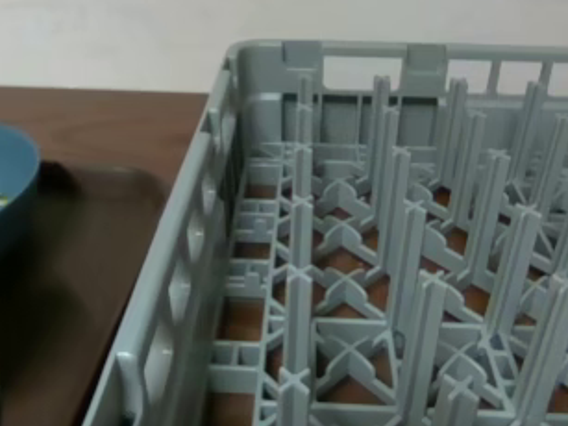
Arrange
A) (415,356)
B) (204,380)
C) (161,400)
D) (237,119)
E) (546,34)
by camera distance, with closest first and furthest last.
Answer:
(161,400)
(415,356)
(204,380)
(237,119)
(546,34)

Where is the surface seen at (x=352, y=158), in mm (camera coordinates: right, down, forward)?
(54, -43, 472)

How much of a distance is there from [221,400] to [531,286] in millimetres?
183

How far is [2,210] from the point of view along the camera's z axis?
0.329 meters

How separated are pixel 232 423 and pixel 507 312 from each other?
0.149 m

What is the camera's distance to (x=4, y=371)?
30.9cm

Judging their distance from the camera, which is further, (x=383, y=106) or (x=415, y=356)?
(x=383, y=106)

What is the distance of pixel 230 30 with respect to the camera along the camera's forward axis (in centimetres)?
57.1

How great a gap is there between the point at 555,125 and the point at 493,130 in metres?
0.048

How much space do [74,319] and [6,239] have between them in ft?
0.202

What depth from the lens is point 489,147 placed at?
0.472 metres

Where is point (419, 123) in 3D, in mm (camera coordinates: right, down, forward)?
(107, -71, 473)

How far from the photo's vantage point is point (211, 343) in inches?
12.08

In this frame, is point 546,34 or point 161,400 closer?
point 161,400

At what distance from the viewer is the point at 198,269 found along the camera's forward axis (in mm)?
287

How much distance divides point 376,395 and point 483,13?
0.396 meters

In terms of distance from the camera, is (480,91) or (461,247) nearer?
(461,247)

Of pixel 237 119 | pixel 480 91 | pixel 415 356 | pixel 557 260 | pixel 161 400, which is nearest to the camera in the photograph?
pixel 161 400

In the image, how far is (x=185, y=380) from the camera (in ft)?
0.838

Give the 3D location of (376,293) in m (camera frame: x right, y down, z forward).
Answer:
(0.055, 0.047, 0.360)

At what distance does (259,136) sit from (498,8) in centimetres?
25.9

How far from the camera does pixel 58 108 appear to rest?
0.575m

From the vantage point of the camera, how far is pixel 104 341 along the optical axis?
1.069 ft
